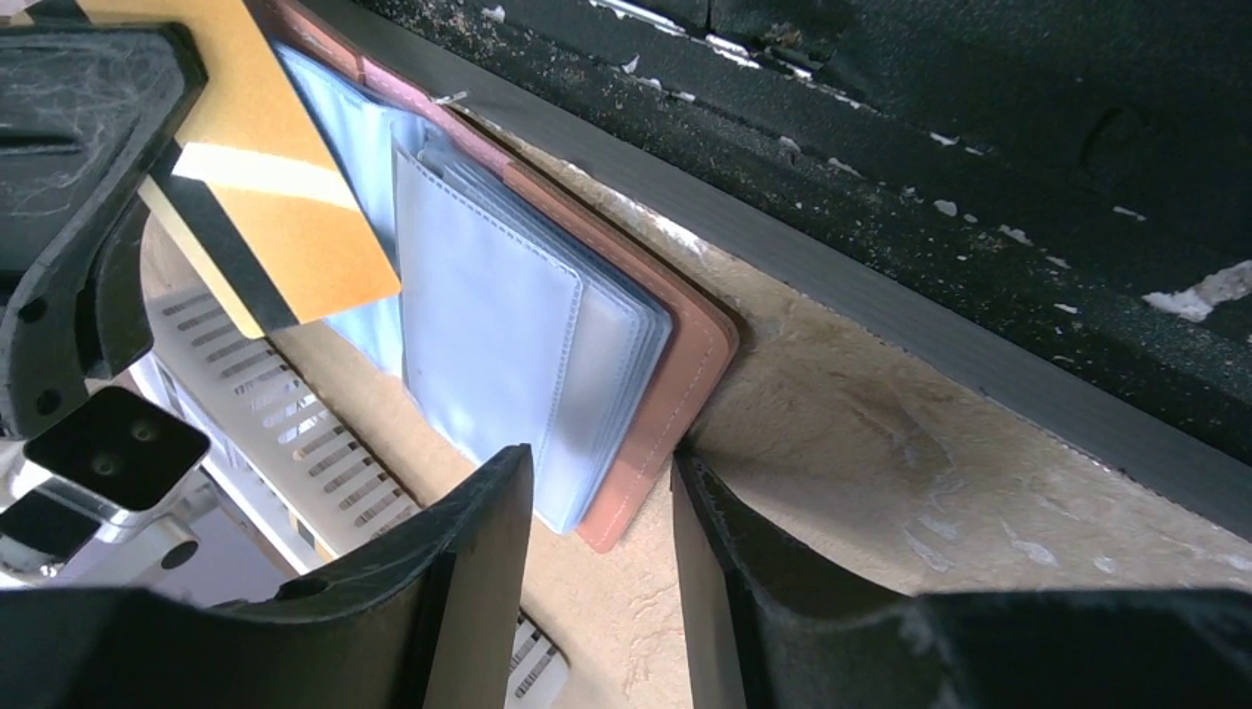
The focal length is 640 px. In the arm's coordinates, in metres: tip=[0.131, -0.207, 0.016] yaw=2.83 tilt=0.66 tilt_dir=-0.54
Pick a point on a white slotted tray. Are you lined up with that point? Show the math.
White slotted tray: pixel (288, 461)
Spot straight below the gripper: (603, 461)
Offset right in the picture ≈ -0.151 m
Offset up in the picture ≈ -0.088 m
Picture right, in the arm's axes = (cos(yaw), sin(yaw)) = (cos(2.83), sin(2.83)) = (-0.952, 0.307)
Picture up, in the arm's axes = (-sin(yaw), cos(yaw)) = (-0.307, -0.952)
Move = offset right × picture right + offset up × picture up = -0.151 × (-0.952, 0.307) + (-0.088) × (-0.307, -0.952) = (0.171, 0.037) m
Target = tip + move = (0.131, -0.207) + (0.171, 0.037) = (0.302, -0.170) m
Length of the move = √(0.171² + 0.037²) = 0.175 m
Lined up (within 0.02 m)? 0.175 ≥ 0.02, so no
